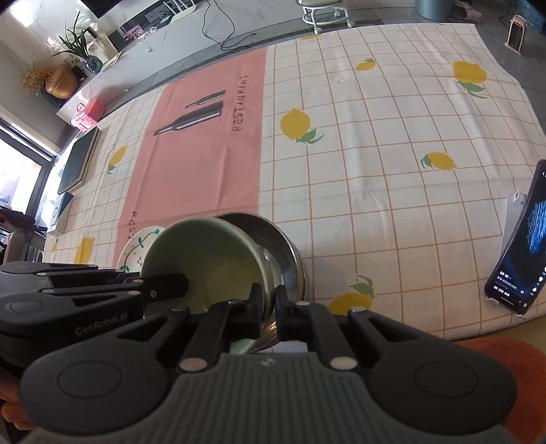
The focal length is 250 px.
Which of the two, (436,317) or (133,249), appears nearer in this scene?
(436,317)

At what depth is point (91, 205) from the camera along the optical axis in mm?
512

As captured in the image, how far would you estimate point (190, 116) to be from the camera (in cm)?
47.4

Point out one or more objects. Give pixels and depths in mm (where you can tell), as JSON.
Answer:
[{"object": "white stool", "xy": [325, 12]}, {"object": "black notebook", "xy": [77, 164], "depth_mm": 588}]

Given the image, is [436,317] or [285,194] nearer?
[436,317]

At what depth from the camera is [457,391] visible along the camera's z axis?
37mm

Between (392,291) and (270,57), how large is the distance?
20.00 inches

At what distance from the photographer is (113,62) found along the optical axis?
1379 mm

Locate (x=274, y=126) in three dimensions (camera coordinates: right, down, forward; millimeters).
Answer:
(8, -165, 385)

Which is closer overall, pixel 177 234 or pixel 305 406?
pixel 305 406

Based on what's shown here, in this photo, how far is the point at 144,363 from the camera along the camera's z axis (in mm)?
52

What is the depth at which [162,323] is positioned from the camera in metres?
0.079

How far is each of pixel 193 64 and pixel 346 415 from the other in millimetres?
1838

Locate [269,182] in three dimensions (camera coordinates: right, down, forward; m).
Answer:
(0.001, -0.065, 0.351)

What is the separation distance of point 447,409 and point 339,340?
1.52 inches

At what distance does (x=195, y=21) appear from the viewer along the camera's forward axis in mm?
1203

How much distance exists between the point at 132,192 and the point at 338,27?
4.494ft

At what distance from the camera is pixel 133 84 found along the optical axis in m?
1.632
